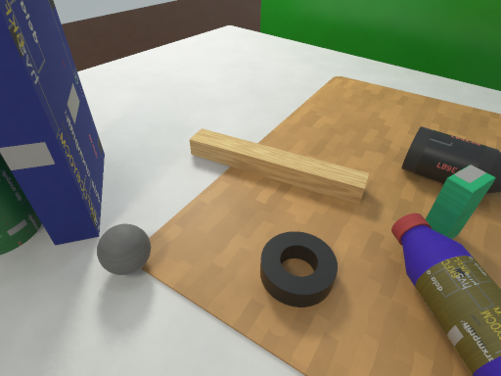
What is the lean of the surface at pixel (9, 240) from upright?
about 5 degrees
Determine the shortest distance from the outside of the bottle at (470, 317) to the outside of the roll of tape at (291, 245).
about 5.6 centimetres
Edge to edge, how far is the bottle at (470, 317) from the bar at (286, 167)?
about 5.5 centimetres
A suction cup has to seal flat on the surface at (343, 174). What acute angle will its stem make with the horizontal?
about 90 degrees
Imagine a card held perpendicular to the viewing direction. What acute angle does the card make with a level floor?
about 49 degrees
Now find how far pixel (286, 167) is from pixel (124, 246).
about 19.0 centimetres
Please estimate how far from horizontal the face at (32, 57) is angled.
about 90 degrees
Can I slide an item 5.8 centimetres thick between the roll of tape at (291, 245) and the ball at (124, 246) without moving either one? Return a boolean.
true
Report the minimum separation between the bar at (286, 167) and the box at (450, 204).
about 6.3 centimetres
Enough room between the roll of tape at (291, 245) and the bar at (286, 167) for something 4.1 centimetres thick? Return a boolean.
true
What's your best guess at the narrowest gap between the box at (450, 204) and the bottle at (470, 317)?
about 0.8 centimetres
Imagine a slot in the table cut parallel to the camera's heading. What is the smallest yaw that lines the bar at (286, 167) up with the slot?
about 66 degrees
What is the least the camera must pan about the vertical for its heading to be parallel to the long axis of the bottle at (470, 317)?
about 12 degrees
